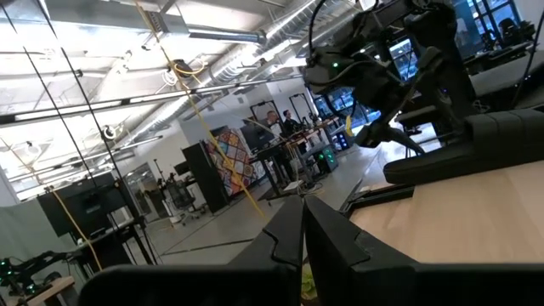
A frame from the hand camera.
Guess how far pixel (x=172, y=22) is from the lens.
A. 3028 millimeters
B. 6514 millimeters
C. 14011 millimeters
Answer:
A. 3028 millimeters
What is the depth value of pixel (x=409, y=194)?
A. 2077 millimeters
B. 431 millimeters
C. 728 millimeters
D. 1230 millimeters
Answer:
C. 728 millimeters
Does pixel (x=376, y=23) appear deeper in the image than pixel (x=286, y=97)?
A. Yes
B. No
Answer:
B. No
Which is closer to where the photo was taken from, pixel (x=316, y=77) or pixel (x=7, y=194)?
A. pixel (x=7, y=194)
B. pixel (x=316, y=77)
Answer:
B. pixel (x=316, y=77)
